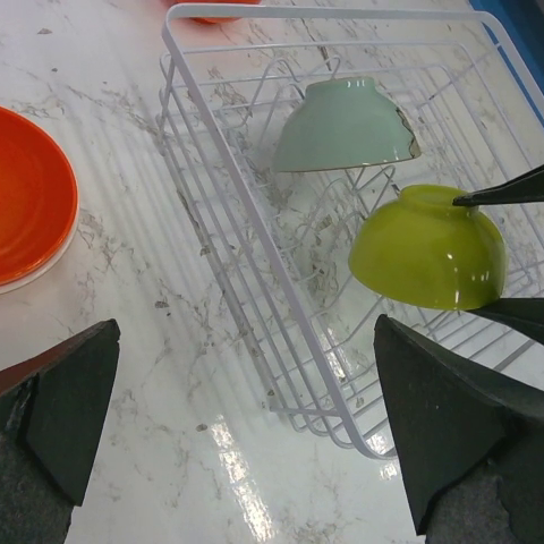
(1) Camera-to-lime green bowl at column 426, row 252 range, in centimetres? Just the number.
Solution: 28.0
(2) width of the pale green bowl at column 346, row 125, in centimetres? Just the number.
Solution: 9.3
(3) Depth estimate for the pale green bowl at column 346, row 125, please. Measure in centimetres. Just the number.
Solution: 31.9
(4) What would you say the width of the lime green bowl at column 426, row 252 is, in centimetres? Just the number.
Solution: 9.5
